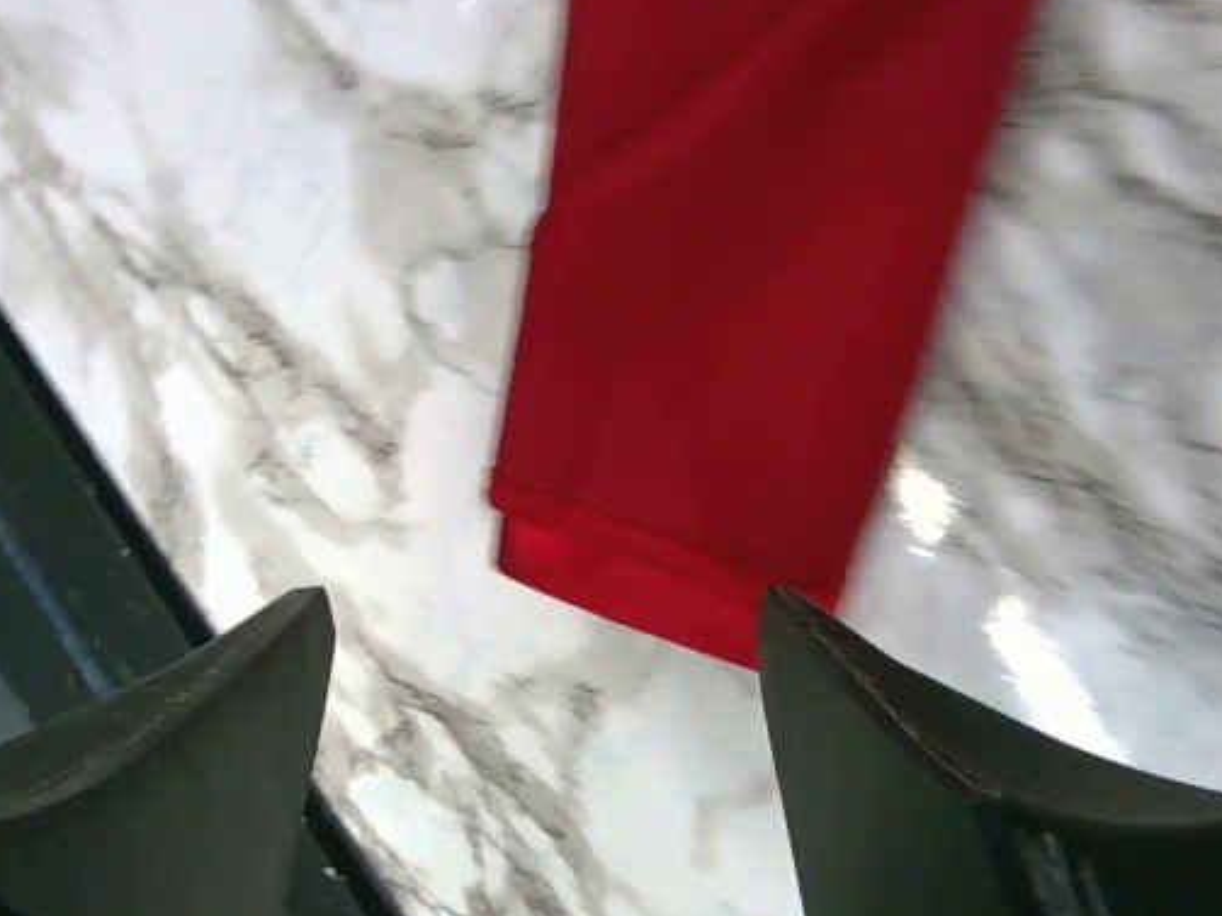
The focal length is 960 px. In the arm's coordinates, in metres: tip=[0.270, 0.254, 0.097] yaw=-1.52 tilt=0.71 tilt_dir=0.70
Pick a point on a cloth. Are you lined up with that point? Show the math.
Cloth: pixel (785, 64)
Where the gripper would land, going straight down: (692, 489)
Gap right in the picture ~ 0.017 m
Gap up in the picture ~ 0.083 m
Picture right, in the arm's axes = (cos(yaw), sin(yaw)) = (cos(-1.52), sin(-1.52)) = (0.051, -0.999)
Picture up, in the arm's axes = (-sin(yaw), cos(yaw)) = (0.999, 0.051)
Move = gap right * picture right + gap up * picture up = 0.017 * (0.051, -0.999) + 0.083 * (0.999, 0.051) = (0.084, -0.013) m
Target = tip + move = (0.270, 0.254) + (0.084, -0.013) = (0.354, 0.241) m
Length of the move = sqrt(0.084**2 + (-0.013)**2) = 0.085 m
Lined up (within 0.02 m)? 0.085 >= 0.02, so no
